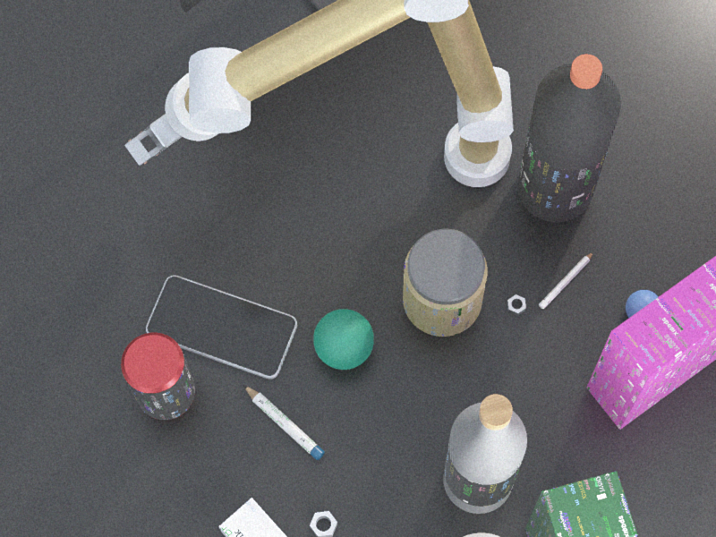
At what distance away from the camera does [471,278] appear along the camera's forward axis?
5.857 feet

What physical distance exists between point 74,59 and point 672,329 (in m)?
0.797

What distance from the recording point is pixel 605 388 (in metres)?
1.807

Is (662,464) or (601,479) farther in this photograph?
(662,464)

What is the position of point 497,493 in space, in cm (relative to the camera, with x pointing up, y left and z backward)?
(-23.2, -14.3, -173.7)

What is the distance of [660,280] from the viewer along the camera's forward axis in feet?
6.269

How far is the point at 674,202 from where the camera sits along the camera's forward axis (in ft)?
6.371

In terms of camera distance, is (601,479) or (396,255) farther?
(396,255)

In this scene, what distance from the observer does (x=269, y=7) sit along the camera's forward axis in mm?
2031

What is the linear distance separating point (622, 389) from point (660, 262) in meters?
0.221

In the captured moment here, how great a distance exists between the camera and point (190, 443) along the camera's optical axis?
1855 millimetres

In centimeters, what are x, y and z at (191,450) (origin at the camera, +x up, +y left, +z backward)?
(-20.0, 18.2, -185.2)

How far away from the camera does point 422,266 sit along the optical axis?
1.791 meters

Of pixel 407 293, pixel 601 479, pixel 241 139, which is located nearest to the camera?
pixel 601 479

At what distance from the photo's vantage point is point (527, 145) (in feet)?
5.983

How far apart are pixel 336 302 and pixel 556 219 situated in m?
0.269

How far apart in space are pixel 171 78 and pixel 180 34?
0.059 metres
